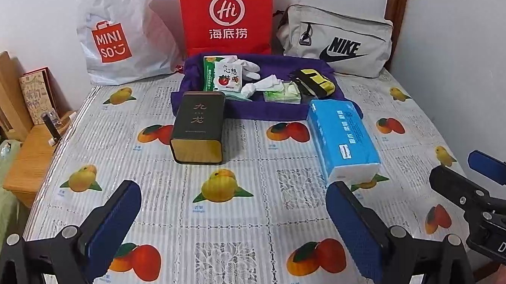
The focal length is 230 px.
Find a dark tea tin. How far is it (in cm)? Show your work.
Location: (200, 133)
Edges: (173, 127), (222, 128)
Size in the image = sqrt((222 - 173)^2 + (128 - 127)^2) = 49 px
Real size: about 7.7 cm
Distance = focal length * real size / size in the image = 230 * 7.7 / 49 = 36.1 cm
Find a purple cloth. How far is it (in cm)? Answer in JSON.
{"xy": [256, 113], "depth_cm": 44.4}
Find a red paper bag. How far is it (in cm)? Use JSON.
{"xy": [226, 7], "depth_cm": 51.4}
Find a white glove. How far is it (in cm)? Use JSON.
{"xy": [247, 67], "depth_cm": 52.0}
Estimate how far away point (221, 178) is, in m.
0.355
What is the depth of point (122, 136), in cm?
41.9
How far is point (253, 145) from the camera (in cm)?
40.5
